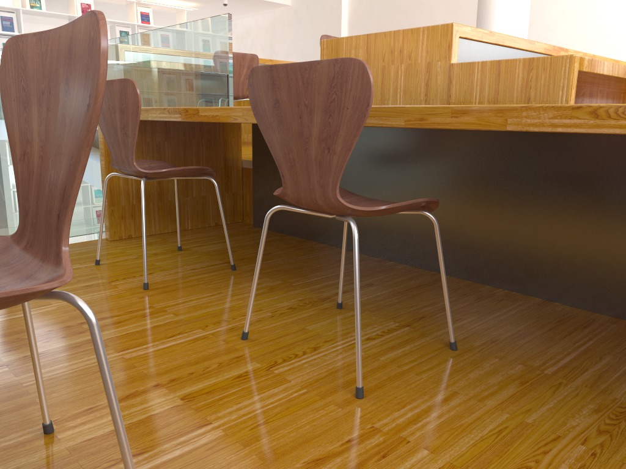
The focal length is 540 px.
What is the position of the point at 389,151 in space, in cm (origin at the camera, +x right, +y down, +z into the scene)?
(31, -33, 217)

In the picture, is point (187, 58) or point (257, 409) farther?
point (187, 58)

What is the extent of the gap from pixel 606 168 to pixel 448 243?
0.60 metres

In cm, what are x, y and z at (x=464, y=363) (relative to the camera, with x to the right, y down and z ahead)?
(37, 31, 131)

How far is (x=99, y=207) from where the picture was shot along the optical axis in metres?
2.52

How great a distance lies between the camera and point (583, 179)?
1643 mm

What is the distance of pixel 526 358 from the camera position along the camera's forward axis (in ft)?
4.42

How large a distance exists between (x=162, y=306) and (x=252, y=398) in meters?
0.64

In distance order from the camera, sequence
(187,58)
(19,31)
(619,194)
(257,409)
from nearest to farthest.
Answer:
(257,409)
(619,194)
(187,58)
(19,31)

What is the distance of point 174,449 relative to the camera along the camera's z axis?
0.96m

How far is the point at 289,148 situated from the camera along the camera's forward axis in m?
1.23

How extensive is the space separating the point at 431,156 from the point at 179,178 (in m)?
0.95

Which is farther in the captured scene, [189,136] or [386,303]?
[189,136]

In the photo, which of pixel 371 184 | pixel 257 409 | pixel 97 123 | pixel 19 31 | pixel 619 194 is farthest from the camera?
pixel 19 31

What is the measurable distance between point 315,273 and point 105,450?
117 centimetres

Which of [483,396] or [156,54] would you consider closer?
[483,396]

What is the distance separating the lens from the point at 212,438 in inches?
39.1

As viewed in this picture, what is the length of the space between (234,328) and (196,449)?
56 centimetres

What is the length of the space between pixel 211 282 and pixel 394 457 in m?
1.12

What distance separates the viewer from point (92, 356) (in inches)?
52.1

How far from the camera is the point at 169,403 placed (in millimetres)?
1112

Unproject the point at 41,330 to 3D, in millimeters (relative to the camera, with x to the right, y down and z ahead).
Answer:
(-741, 261, 1479)

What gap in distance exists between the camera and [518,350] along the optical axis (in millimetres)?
1392
